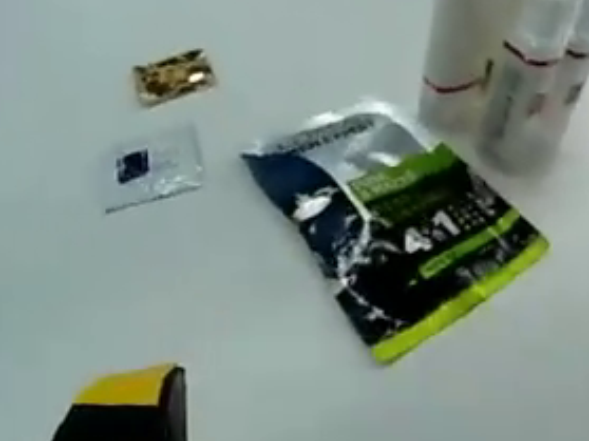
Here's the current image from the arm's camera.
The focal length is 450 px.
Is pixel (549, 294) or is pixel (541, 150) the farther one from the camera?
Answer:
Pixel (541, 150)
Identify whichever of pixel (142, 361) and pixel (509, 131) lies farther from the camera.
Answer:
Pixel (509, 131)
Depth to pixel (397, 180), please. In m, please.
Answer:
0.252 m
